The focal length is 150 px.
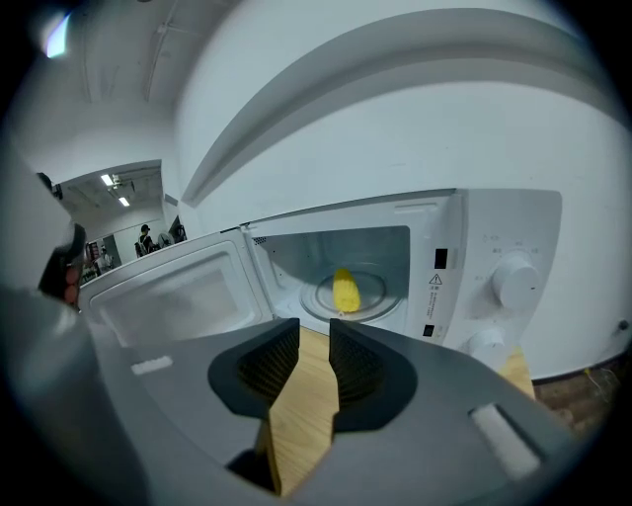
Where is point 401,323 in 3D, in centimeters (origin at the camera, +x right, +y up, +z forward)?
(14.9, -12.9, 22.3)

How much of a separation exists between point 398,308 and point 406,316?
9.7 cm

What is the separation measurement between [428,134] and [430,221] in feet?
1.44

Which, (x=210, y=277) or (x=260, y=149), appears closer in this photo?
(x=210, y=277)

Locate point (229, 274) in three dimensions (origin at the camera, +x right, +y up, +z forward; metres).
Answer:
(-0.174, -0.050, 0.277)

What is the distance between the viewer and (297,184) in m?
0.65

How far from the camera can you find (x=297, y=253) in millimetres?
451

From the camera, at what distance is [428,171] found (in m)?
0.36

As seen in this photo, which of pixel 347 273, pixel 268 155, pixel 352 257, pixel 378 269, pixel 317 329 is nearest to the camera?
pixel 317 329

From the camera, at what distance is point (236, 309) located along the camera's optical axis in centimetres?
29.1

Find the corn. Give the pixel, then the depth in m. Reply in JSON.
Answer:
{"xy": [345, 292], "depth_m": 0.274}

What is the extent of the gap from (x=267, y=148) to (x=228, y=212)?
0.69 metres

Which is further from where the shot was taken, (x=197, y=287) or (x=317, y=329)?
(x=317, y=329)

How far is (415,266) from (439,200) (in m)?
0.07

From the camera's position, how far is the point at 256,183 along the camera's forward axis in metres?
0.81

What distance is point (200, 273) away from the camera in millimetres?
235

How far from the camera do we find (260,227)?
0.27 metres

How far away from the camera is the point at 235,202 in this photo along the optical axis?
3.323 feet
